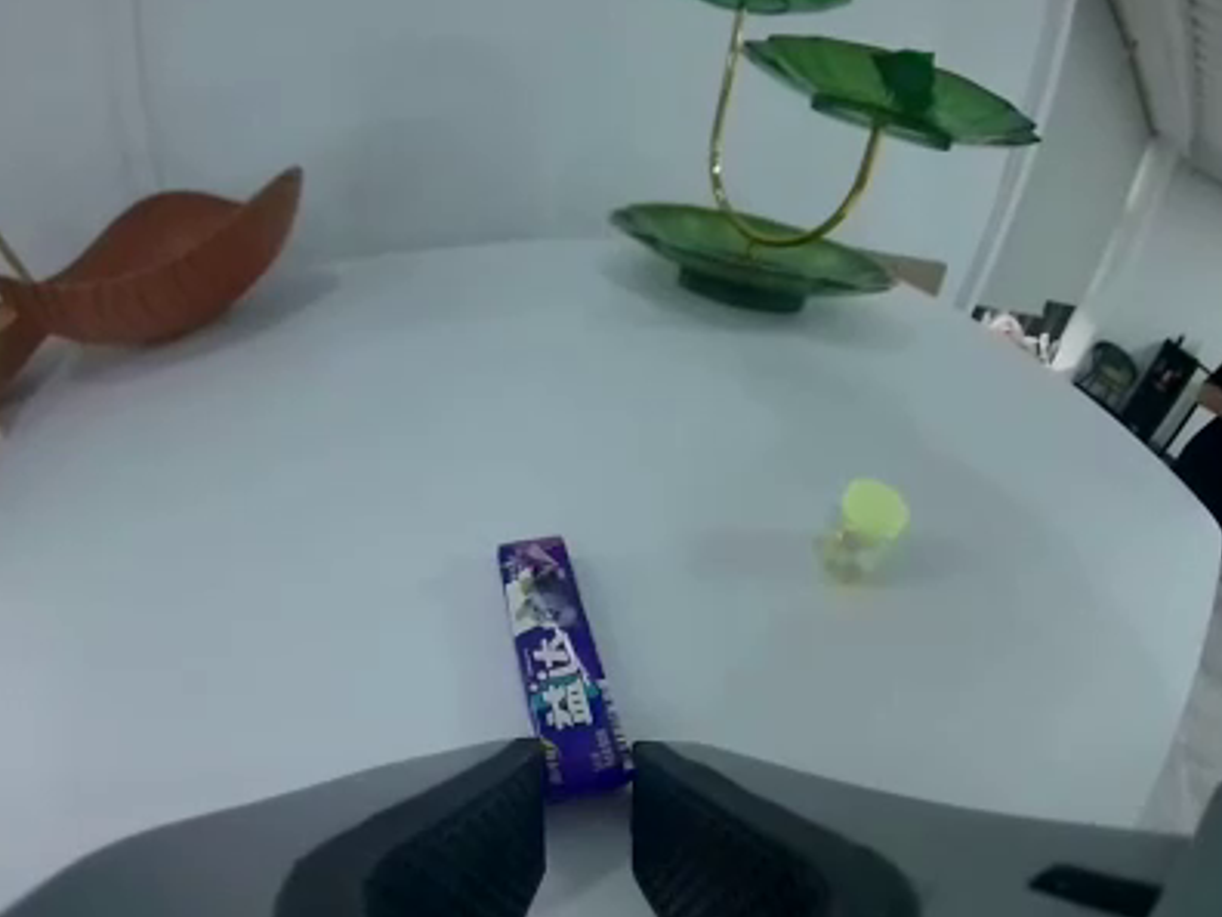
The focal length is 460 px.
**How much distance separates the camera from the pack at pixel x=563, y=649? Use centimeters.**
11.7 cm

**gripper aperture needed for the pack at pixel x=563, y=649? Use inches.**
0.8 in

